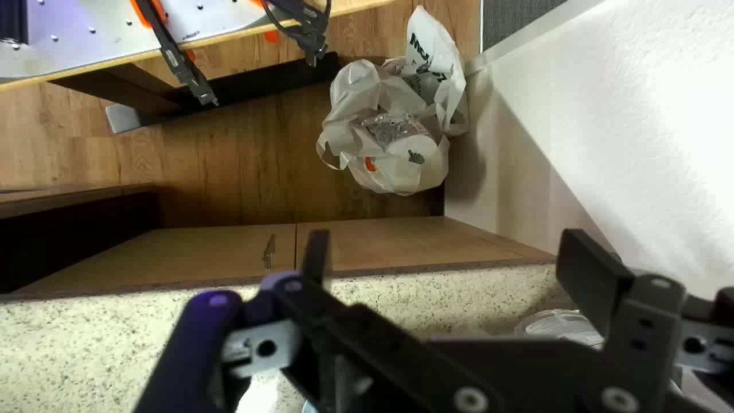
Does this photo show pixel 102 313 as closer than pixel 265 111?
Yes

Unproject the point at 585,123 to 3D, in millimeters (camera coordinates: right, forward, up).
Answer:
(349, 682, 137)

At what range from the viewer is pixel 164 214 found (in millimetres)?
1314

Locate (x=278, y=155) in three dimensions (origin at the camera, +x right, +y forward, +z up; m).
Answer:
(-0.292, 1.343, 0.166)

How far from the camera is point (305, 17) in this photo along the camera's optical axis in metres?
0.499

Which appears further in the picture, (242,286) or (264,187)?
(264,187)

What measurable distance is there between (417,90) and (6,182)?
4.035 feet

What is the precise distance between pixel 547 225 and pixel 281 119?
87.5 centimetres

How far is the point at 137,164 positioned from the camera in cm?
128.9

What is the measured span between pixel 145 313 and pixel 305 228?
691 millimetres

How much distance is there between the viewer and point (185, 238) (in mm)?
1027

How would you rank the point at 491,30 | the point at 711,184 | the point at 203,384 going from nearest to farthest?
the point at 203,384 → the point at 711,184 → the point at 491,30

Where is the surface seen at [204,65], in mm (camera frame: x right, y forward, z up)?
(-503, 1282, 433)

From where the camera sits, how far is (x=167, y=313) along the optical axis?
504 mm

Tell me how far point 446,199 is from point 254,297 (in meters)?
1.269

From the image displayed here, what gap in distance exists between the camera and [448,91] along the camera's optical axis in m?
1.079

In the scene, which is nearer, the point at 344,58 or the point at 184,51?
the point at 184,51

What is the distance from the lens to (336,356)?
91 mm

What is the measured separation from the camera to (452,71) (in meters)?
1.064

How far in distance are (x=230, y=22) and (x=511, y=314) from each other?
52.7cm

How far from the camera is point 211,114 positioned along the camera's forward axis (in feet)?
4.273

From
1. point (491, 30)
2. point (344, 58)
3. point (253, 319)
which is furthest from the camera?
point (344, 58)

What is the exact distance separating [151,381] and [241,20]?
50.2cm
